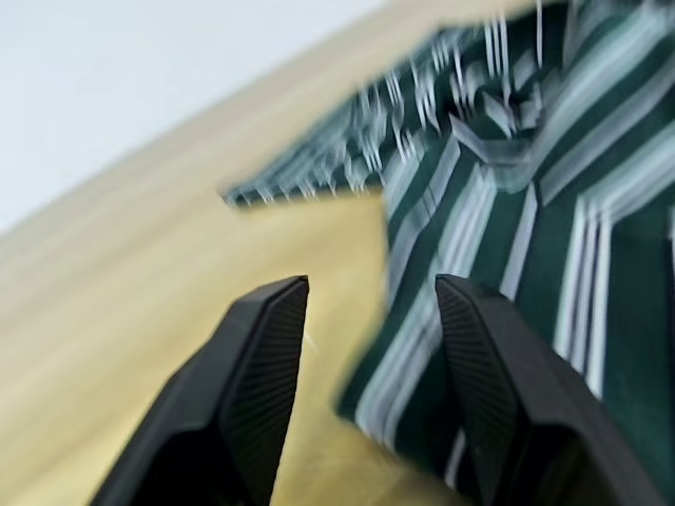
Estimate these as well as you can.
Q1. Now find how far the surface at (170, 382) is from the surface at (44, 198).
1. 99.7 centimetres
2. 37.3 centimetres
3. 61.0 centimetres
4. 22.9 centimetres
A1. 3. 61.0 centimetres

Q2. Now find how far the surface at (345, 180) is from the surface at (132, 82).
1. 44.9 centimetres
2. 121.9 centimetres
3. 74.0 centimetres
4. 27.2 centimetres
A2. 1. 44.9 centimetres

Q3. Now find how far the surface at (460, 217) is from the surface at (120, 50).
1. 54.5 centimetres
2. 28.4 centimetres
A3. 1. 54.5 centimetres

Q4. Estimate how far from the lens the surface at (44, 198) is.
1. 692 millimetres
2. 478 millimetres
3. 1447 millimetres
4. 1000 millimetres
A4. 2. 478 millimetres

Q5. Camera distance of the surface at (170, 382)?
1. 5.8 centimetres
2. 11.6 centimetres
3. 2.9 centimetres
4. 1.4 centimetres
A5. 1. 5.8 centimetres

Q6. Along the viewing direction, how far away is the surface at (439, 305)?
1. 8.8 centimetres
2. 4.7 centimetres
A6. 1. 8.8 centimetres

